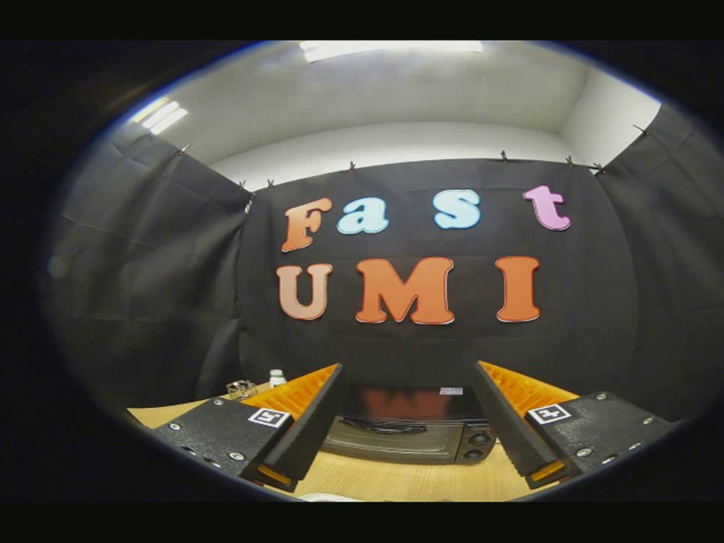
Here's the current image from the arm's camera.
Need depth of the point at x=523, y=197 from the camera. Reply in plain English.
Looks like 81.1 centimeters.

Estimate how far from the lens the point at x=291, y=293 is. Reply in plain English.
Its depth is about 112.6 centimeters.

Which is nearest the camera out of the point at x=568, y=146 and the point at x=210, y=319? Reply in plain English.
The point at x=210, y=319 is closer.

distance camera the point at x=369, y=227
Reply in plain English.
Its depth is about 103.7 centimeters.

